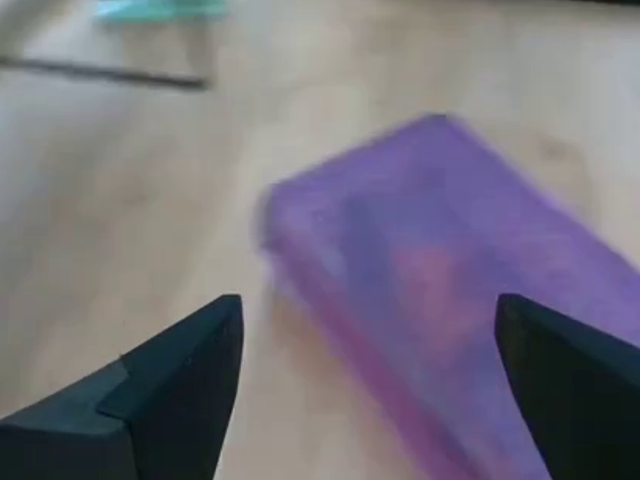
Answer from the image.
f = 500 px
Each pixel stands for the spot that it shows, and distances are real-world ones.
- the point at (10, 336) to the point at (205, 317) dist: 8.9 inches.
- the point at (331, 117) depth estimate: 14.4 inches.
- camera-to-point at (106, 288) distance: 11.1 inches.
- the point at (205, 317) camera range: 3.7 inches.
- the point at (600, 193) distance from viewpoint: 12.5 inches.
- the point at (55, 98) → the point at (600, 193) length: 15.7 inches.
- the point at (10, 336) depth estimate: 10.5 inches.
